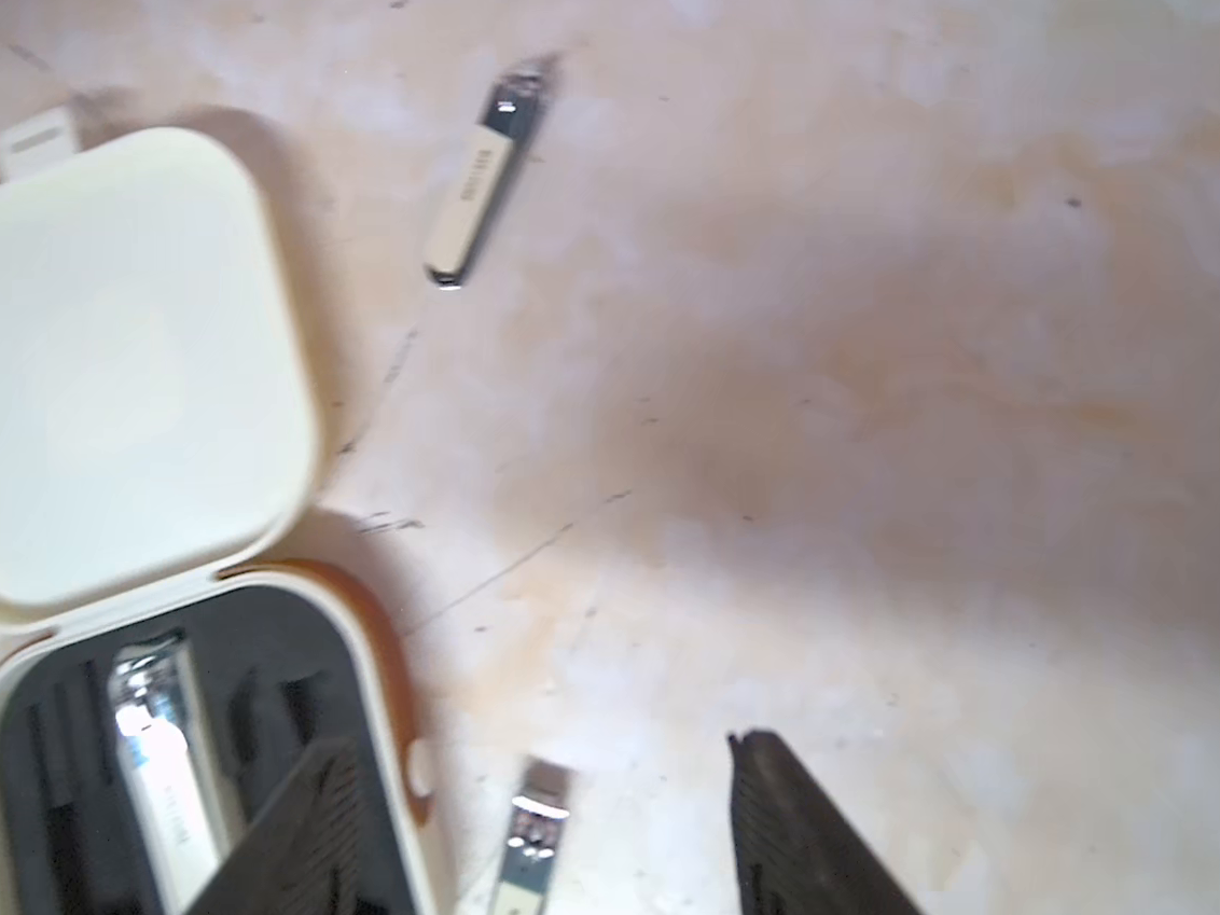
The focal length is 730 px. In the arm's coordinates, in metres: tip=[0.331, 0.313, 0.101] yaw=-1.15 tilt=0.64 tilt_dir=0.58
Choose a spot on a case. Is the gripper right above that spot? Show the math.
Case: at (87, 334)
Spot straight below the gripper: (574, 673)
Error right in the image ≈ -0.134 m
Error up in the image ≈ 0.081 m
Image right, in the arm's axes = (cos(yaw), sin(yaw)) = (cos(-1.15), sin(-1.15)) = (0.408, -0.913)
Image up, in the arm's axes = (-sin(yaw), cos(yaw)) = (0.913, 0.408)
Move = error right × image right + error up × image up = -0.134 × (0.408, -0.913) + 0.081 × (0.913, 0.408) = (0.019, 0.155) m
Target = tip + move = (0.331, 0.313) + (0.019, 0.155) = (0.350, 0.468) m
Distance to move = √(0.019² + 0.155²) = 0.156 m
Lined up (within 0.02 m)? 0.156 ≥ 0.02, so no
